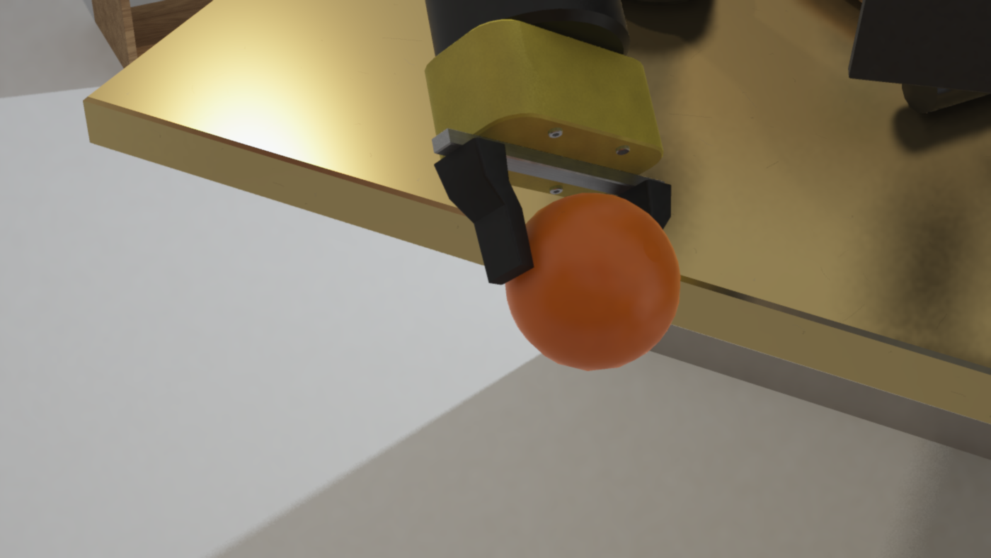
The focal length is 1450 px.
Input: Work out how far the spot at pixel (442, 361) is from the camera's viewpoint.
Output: 1.88 m.
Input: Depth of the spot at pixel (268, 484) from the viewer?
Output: 1.71 m.
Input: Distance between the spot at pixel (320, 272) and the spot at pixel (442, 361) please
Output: 0.25 m.
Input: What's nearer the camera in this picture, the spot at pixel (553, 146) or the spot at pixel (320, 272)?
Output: The spot at pixel (553, 146).
